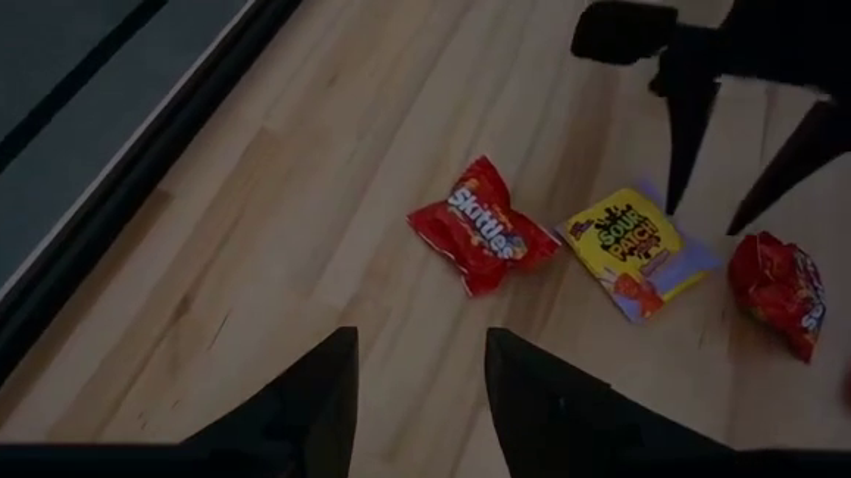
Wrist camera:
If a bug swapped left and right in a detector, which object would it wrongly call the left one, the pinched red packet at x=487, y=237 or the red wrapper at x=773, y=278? the red wrapper
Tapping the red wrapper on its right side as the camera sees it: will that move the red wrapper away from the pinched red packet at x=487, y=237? no
